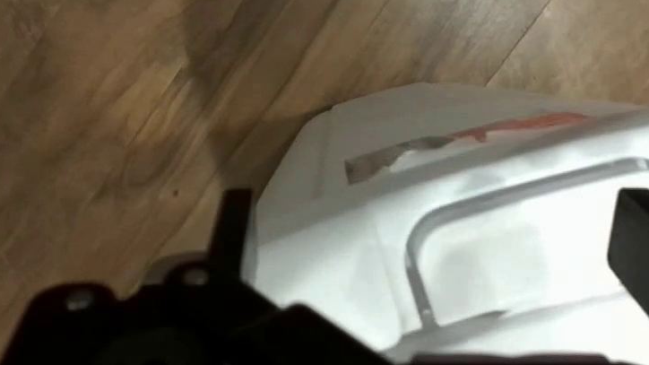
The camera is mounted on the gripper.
Q1. How far away does the spot at pixel column 325, row 36 sit from the point where this was shot? Round it. Write numbers in words.
A1. seventy-five centimetres

Q2. what depth is the spot at pixel column 215, row 36 at
Round it. Write numbers in words.
A2. seventy-five centimetres

Q3. Which has the larger distance to the camera, the spot at pixel column 159, row 126 or the spot at pixel column 337, row 221?
A3. the spot at pixel column 159, row 126

Q4. what is distance of the spot at pixel column 46, row 129 to the camera
Round it. Write numbers in words.
A4. seventy-seven centimetres

Q5. Estimate how far from the lens the spot at pixel column 433, row 8 is. Round it. Write numbers in words.
A5. seventy-five centimetres

